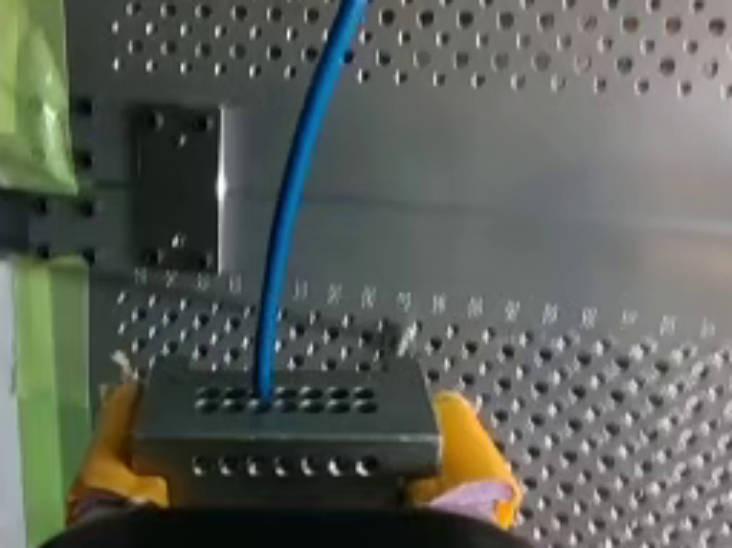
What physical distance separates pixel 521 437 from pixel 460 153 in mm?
168

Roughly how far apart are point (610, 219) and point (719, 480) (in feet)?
0.53

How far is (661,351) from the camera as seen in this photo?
48.7 centimetres

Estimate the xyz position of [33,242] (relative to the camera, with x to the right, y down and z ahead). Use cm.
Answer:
(-20.4, -2.0, 51.5)

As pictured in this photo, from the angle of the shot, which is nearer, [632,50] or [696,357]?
[632,50]

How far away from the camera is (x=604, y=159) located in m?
0.47

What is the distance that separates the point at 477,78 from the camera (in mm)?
466

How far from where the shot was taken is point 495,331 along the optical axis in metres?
0.50

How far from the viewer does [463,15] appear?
1.508 ft

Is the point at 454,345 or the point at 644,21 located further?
the point at 454,345

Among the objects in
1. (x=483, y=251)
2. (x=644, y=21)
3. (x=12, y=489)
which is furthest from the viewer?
(x=12, y=489)

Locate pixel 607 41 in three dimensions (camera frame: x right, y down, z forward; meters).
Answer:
(0.120, -0.117, 0.456)

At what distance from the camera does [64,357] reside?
53.2cm

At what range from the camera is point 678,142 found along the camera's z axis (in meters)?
0.46

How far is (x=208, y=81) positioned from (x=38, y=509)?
310 mm

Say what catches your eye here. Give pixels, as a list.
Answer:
- blue cable (294, 185)
- connector (279, 423)

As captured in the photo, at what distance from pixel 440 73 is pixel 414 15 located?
0.106 feet

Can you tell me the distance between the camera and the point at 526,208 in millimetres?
476
